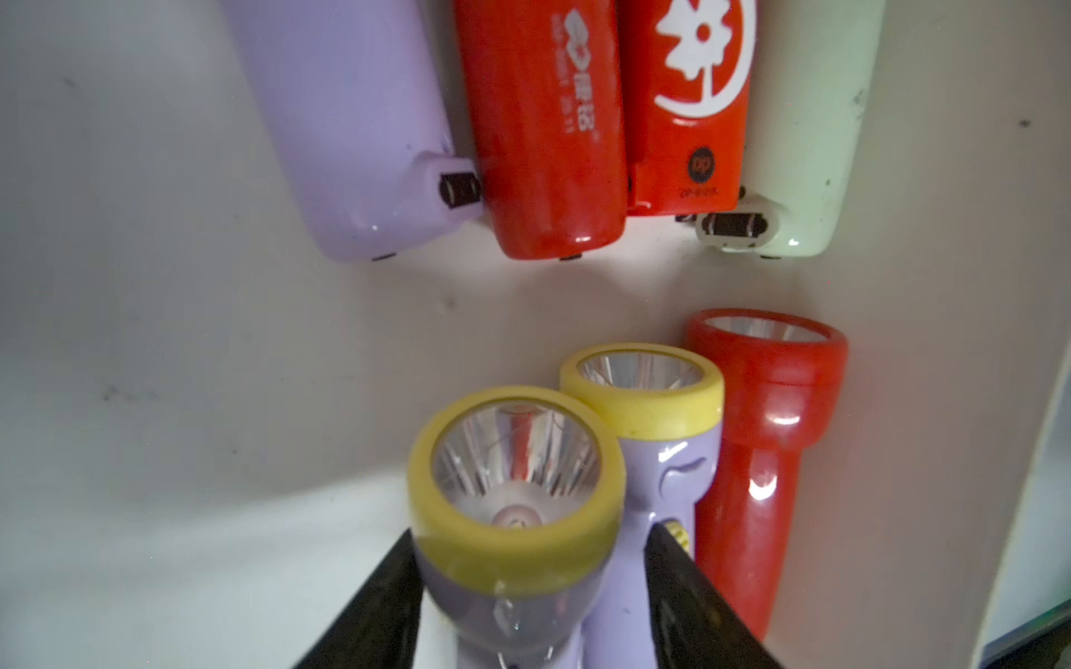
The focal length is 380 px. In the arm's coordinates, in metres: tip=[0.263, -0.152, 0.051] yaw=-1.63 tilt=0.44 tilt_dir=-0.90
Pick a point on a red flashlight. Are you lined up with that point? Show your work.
Red flashlight: at (778, 356)
Spot straight below the gripper: (533, 539)
Gap right in the picture ≈ 0.070 m
Gap up in the picture ≈ 0.040 m
Picture right, in the arm's axes = (cos(yaw), sin(yaw)) = (cos(-1.63), sin(-1.63)) = (-0.059, -0.998)
Picture up, in the arm's axes = (-sin(yaw), cos(yaw)) = (0.998, -0.059)
Move = gap right × picture right + gap up × picture up = 0.070 × (-0.059, -0.998) + 0.040 × (0.998, -0.059) = (0.036, -0.072) m
Goal = tip + move = (0.263, -0.152) + (0.036, -0.072) = (0.299, -0.224) m
Length of the move = √(0.036² + (-0.072)²) = 0.080 m
Lined up (within 0.02 m)? 0.080 ≥ 0.02, so no
